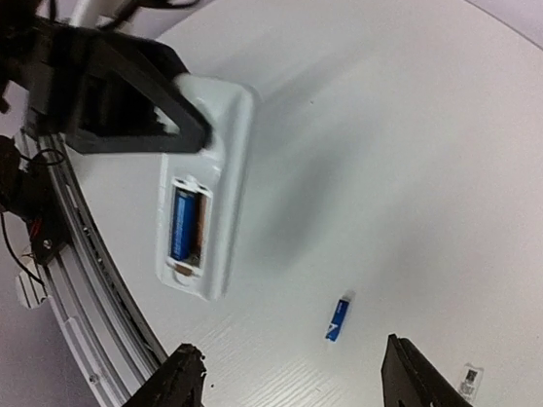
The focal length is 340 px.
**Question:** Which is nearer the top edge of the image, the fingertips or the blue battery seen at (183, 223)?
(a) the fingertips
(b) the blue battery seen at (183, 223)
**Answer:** (b)

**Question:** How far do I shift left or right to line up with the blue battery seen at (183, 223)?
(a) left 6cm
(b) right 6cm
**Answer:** (a)

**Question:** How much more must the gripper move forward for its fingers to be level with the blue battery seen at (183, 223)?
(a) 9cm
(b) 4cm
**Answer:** (a)

